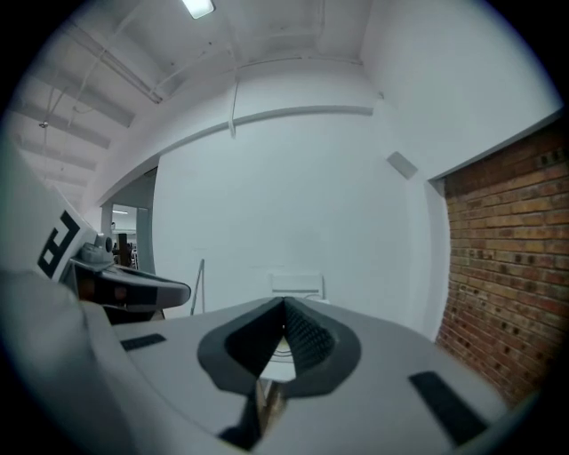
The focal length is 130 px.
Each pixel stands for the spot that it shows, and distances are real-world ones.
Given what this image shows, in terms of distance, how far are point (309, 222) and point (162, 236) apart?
4.587ft

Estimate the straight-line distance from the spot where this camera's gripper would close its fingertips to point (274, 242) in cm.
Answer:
80.4

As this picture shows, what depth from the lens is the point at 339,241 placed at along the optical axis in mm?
849

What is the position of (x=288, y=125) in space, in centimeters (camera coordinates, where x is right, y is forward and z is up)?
(2.4, 94.3, 84.3)

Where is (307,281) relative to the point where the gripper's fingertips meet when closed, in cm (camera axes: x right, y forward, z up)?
(14.7, 72.6, -28.8)

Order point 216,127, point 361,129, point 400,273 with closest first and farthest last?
1. point 400,273
2. point 361,129
3. point 216,127

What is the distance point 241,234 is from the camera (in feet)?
3.086

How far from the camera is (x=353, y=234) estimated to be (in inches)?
33.03

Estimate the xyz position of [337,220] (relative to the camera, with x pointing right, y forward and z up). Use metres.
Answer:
(0.344, 0.858, 0.053)

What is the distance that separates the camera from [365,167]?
2.794 feet

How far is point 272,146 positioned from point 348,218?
77.8cm

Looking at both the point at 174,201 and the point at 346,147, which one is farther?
the point at 174,201

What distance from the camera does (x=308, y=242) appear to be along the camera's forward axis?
875 mm

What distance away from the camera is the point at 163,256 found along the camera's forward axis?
3.431ft

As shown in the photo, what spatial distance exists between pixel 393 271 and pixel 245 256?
106.5 cm

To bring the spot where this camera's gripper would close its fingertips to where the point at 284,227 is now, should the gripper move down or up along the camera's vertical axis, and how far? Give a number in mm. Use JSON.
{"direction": "up", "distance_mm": 64}

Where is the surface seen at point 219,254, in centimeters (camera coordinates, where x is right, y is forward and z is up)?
(-50.7, 95.8, -19.8)

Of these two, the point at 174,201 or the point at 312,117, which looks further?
the point at 174,201

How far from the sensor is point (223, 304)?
93.6 cm

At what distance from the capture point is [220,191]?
38.62 inches

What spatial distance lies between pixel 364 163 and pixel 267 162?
731 millimetres

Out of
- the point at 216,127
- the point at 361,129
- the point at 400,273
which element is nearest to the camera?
the point at 400,273

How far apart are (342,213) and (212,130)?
54.33 inches

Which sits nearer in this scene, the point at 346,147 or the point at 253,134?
the point at 346,147

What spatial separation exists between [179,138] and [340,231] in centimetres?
178.8

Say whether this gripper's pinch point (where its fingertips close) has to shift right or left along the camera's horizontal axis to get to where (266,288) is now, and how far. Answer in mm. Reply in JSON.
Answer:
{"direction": "left", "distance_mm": 128}

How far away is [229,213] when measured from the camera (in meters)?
0.960
